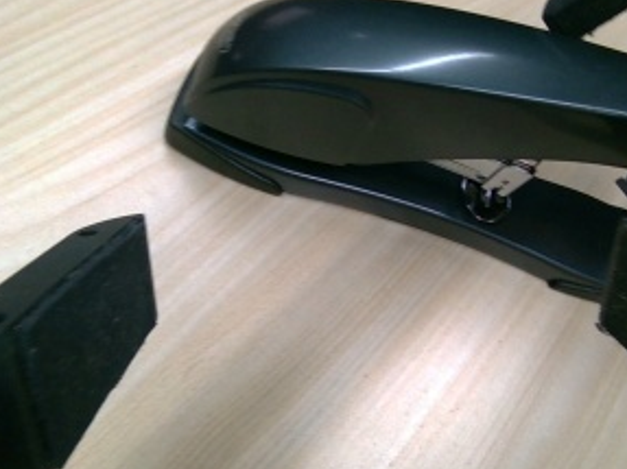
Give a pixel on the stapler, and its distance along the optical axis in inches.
429,70, 6 inches

